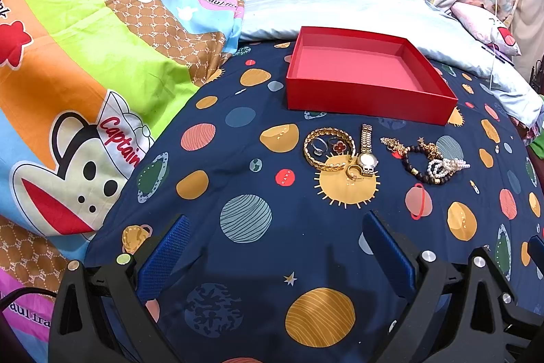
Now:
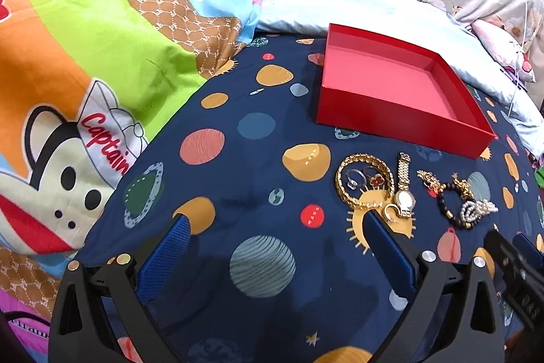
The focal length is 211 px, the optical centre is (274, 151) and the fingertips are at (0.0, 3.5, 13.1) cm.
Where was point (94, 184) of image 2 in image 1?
[111, 175]
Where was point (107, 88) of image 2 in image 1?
[120, 97]
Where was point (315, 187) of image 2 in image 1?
[287, 156]
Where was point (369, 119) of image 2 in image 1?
[334, 101]
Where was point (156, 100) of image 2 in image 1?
[159, 106]
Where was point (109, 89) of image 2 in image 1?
[121, 98]
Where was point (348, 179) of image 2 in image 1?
[314, 148]
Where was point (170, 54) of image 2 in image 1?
[167, 68]
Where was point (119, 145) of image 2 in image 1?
[131, 143]
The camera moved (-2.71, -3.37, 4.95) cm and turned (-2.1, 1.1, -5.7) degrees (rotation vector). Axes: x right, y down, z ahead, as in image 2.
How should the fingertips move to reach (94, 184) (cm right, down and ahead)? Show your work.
Match in image 1: (111, 175)
Lens distortion: too large to triangulate
Depth ≈ 16.6 cm
Right of the camera ≈ -19.7 cm
Down from the camera ≈ 3.7 cm
From the fingertips = (right, down, depth) − fingertips = (-19.7, 3.7, 16.6) − (0.0, 3.5, 13.1) = (-19.7, 0.2, 3.5) cm
Between the fingers? no
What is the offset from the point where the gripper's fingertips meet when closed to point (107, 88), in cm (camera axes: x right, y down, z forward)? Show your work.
Match in image 1: (120, 97)
Lens distortion: too large to triangulate
Depth ≈ 16.0 cm
Right of the camera ≈ -17.2 cm
Down from the camera ≈ -6.4 cm
From the fingertips = (right, down, depth) − fingertips = (-17.2, -6.4, 16.0) − (0.0, 3.5, 13.1) = (-17.2, -9.9, 2.9) cm
Between the fingers? no
